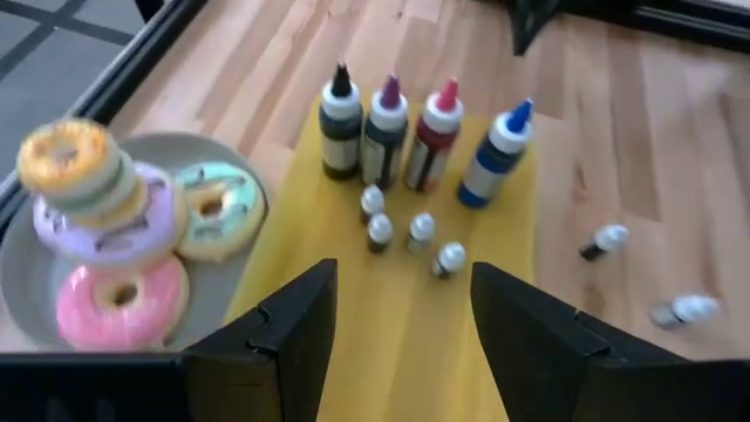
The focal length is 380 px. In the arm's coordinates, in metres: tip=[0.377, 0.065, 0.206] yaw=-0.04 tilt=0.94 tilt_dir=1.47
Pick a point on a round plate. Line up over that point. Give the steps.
Round plate: pixel (25, 279)
Spot straight below the gripper: (373, 391)
Offset right in the picture ≈ -0.256 m
Offset up in the picture ≈ 0.068 m
Picture right, in the arm's axes = (cos(yaw), sin(yaw)) = (cos(-0.04), sin(-0.04)) = (0.999, -0.040)
Picture up, in the arm's axes = (-sin(yaw), cos(yaw)) = (0.040, 0.999)
Move = offset right × picture right + offset up × picture up = -0.256 × (0.999, -0.040) + 0.068 × (0.040, 0.999) = (-0.253, 0.078) m
New position = tip + move = (0.377, 0.065) + (-0.253, 0.078) = (0.124, 0.143) m
Length of the move = √((-0.253)² + 0.078²) = 0.265 m
Lined up before moving (within 0.02 m)? 0.265 ≥ 0.02, so no
